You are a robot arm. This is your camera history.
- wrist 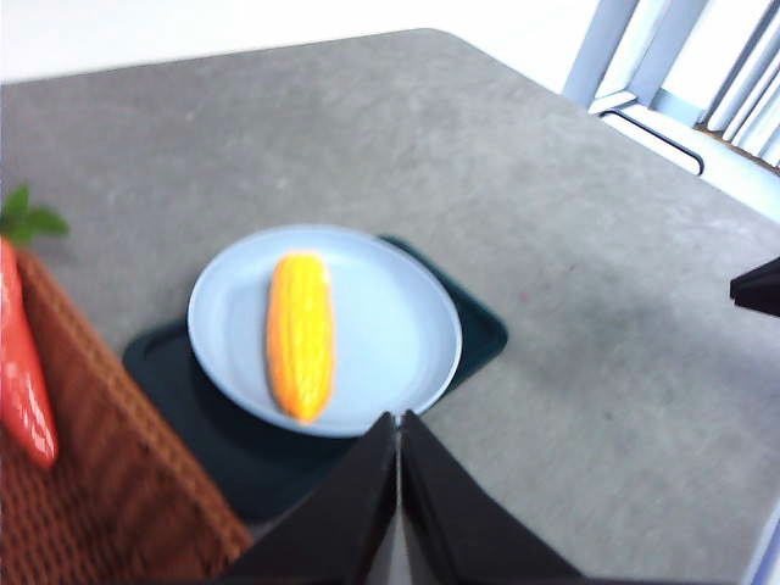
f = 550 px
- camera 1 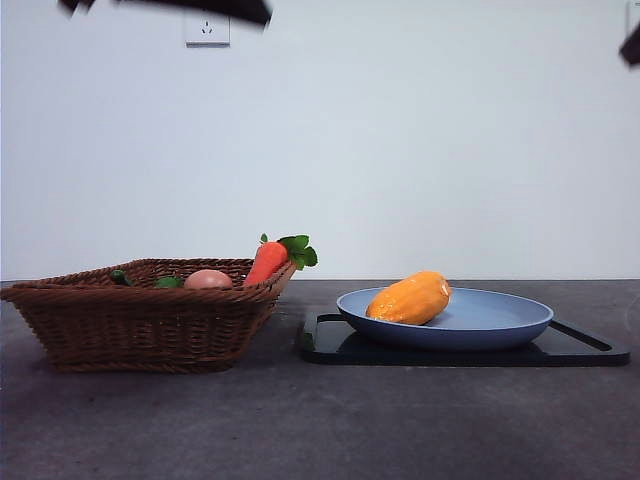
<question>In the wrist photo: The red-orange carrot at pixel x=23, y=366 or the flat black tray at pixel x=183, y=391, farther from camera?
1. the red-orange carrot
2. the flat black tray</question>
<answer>2</answer>
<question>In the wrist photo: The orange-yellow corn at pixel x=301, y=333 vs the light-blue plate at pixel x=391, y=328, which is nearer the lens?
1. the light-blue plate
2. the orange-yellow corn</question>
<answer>2</answer>
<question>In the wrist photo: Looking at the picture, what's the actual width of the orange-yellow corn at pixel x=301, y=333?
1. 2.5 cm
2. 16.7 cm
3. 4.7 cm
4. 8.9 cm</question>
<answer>3</answer>
